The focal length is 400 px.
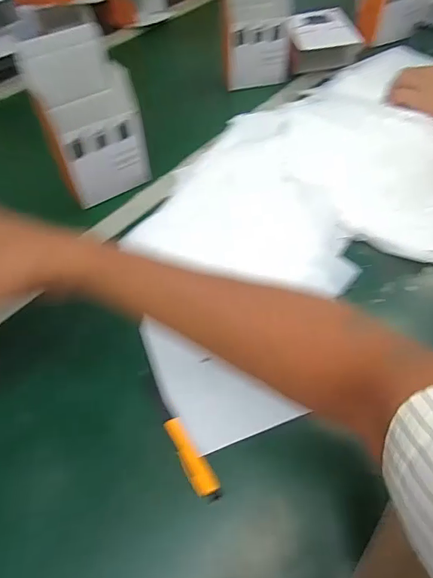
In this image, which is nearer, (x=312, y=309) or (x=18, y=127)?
(x=312, y=309)

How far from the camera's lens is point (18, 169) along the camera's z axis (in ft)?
2.68

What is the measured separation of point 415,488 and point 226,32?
0.72 meters

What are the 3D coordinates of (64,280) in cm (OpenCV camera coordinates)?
(-9.9, -0.5, 26.3)

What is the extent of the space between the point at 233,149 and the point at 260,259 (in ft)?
0.59

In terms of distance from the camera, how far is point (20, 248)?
0.789ft

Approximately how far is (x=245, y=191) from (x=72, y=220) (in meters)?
0.53

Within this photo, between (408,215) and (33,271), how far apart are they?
0.43 metres

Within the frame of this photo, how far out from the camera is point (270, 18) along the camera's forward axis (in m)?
0.67

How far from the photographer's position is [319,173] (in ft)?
1.69

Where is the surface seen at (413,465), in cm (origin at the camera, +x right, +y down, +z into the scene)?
(9.5, 8.5, 19.5)

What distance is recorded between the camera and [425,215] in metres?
0.49

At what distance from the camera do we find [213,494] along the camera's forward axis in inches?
12.70

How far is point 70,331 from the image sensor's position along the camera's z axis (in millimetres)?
412

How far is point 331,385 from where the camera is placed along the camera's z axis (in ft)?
0.77

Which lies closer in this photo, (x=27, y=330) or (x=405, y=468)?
(x=405, y=468)

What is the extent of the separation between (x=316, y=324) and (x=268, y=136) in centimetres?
38.5

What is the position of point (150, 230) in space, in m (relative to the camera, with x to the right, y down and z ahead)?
(-0.081, -0.071, 0.494)

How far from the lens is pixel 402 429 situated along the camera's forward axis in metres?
0.21

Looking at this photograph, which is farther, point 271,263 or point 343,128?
point 343,128

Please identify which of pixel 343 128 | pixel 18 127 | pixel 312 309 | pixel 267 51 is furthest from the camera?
pixel 18 127

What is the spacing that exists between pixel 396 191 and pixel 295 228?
0.14 metres

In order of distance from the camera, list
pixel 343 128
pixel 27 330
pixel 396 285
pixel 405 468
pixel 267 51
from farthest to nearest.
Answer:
pixel 267 51
pixel 343 128
pixel 396 285
pixel 27 330
pixel 405 468
